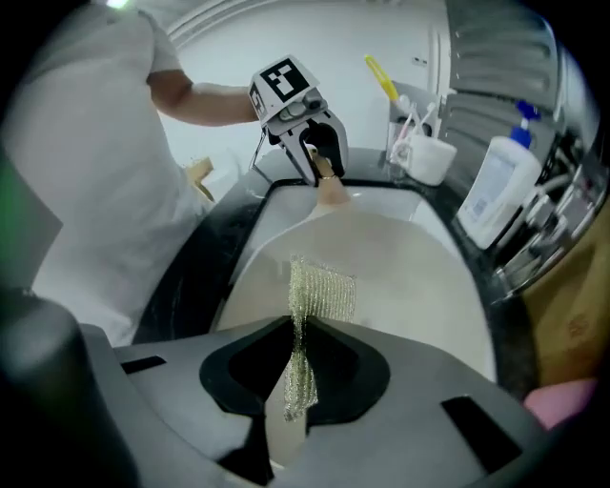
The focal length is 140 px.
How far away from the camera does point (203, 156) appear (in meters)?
1.596

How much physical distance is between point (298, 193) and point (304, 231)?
10.2 cm

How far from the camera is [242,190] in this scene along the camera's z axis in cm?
25.4

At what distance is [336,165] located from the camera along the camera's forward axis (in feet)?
0.764

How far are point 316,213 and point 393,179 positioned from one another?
0.200m

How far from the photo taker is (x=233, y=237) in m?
0.169

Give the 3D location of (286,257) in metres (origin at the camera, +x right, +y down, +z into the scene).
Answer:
(-0.021, 0.018, 0.188)

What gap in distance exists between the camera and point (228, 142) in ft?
4.885

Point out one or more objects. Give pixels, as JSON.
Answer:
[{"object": "mesh scrubber", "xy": [322, 292]}]

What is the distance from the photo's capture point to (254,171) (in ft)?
1.048

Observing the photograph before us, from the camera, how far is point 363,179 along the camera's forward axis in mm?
254

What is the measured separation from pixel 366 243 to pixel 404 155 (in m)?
0.246

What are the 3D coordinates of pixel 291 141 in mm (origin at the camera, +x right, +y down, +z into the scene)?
(-17, -156, 192)

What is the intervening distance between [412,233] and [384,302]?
109 millimetres

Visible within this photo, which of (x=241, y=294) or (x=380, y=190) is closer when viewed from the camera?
(x=241, y=294)

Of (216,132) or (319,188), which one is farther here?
(216,132)

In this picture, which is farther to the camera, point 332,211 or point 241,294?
point 332,211

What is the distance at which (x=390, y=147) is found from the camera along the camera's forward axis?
32.5cm
